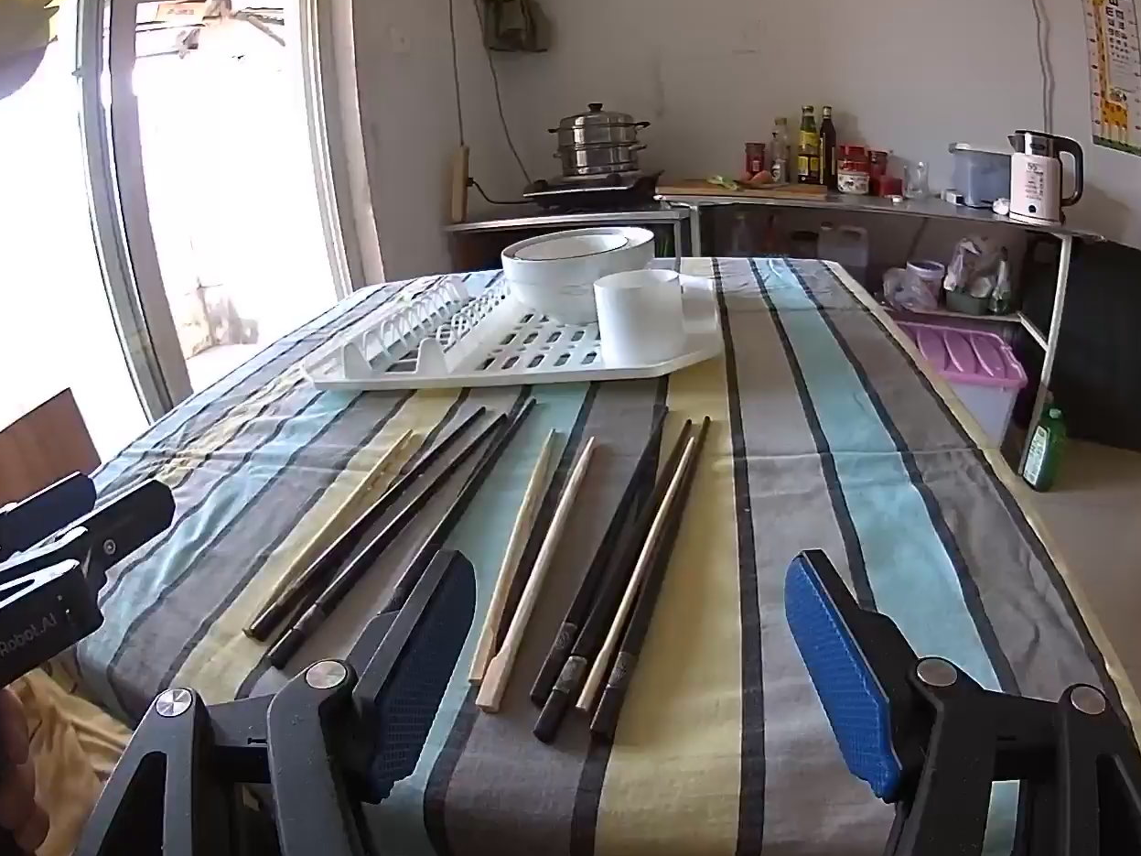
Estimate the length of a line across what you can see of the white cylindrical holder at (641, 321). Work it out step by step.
True size ≈ 6.6 cm
Opposite edges: (598, 323), (683, 313)
Size in pixels = √((683 - 598)² + (323 - 313)²) = 86 px
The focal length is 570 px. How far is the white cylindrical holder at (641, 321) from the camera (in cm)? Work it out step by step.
Depth = focal length · true size / size in pixels = 570 · 6.6 / 86 = 43.7 cm
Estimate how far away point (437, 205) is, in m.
1.521
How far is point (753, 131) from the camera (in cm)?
161.3
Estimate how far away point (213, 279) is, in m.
2.783
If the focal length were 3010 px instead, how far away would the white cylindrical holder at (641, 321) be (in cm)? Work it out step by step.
Depth = focal length · true size / size in pixels = 3010 · 6.6 / 86 = 231.0 cm
